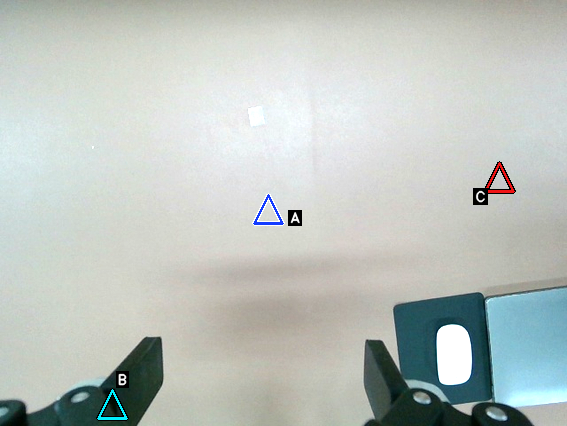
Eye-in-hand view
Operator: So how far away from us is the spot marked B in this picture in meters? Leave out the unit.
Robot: 0.116
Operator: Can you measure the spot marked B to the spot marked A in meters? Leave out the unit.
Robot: 0.489
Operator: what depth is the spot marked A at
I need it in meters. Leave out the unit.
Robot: 0.597
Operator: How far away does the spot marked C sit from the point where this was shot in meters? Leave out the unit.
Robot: 0.587
